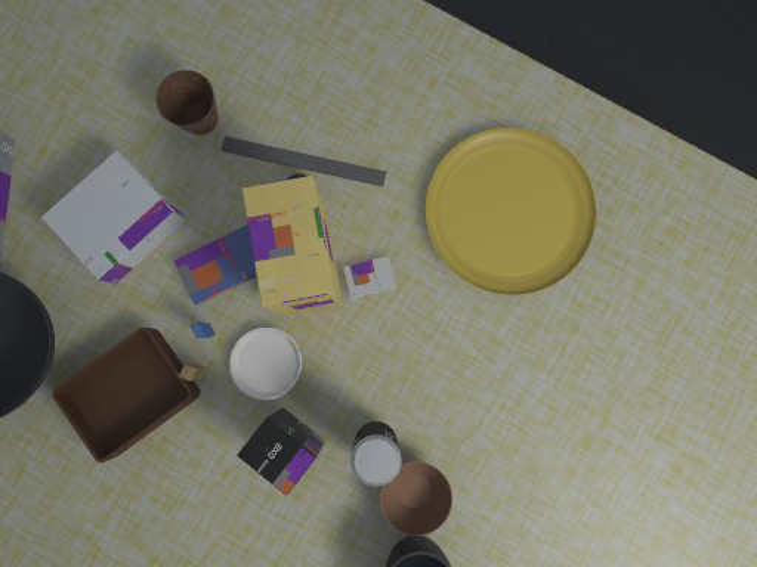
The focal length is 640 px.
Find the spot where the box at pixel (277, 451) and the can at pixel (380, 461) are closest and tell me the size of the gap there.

3.6 cm

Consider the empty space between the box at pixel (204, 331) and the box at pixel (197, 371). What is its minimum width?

3.3 cm

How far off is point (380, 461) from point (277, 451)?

11.0 cm

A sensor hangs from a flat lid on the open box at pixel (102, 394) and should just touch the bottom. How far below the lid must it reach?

3.2 cm

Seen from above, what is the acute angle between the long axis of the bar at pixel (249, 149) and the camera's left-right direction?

13 degrees

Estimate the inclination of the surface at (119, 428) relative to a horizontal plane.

0 degrees

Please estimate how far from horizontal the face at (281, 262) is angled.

0 degrees

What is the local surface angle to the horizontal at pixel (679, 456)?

0 degrees

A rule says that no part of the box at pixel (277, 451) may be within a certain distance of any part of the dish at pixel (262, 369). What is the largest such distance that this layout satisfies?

1.4 cm

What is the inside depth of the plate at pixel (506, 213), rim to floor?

1.2 cm

